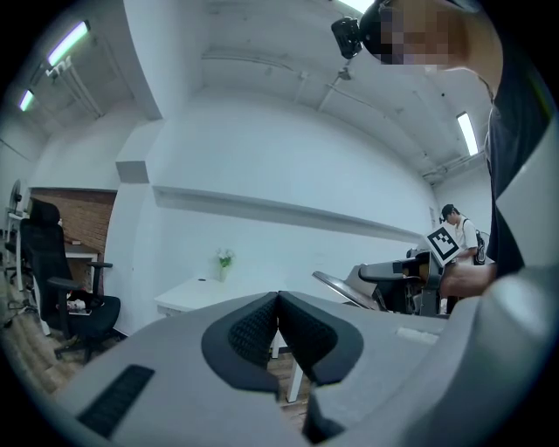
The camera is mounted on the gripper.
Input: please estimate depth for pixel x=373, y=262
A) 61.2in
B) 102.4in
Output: A
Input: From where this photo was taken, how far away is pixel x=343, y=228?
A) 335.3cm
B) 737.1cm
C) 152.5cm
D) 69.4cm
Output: C
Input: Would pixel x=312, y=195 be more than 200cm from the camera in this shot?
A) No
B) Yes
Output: A
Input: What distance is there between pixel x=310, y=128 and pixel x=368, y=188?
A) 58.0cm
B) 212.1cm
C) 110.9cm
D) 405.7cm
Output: C
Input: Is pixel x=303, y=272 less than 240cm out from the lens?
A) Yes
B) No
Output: A
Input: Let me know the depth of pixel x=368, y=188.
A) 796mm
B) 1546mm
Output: B
